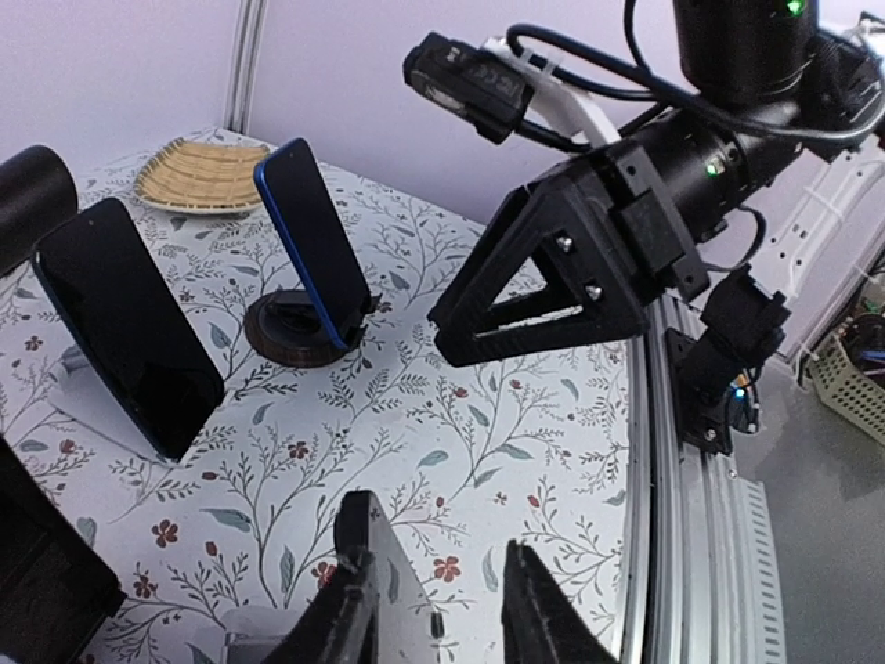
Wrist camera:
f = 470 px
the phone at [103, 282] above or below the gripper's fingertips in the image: Above.
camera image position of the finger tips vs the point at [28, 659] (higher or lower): Higher.
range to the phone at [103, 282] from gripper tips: 224mm.
